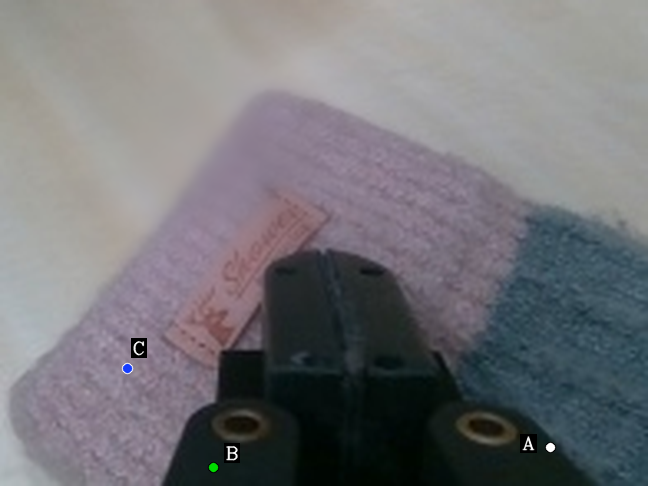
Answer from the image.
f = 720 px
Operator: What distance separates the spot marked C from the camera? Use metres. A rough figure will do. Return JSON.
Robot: {"value_m": 0.13}
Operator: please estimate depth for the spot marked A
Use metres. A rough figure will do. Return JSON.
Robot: {"value_m": 0.07}
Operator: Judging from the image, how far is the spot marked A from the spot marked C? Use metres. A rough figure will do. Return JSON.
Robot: {"value_m": 0.08}
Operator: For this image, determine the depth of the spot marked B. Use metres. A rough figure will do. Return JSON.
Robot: {"value_m": 0.06}
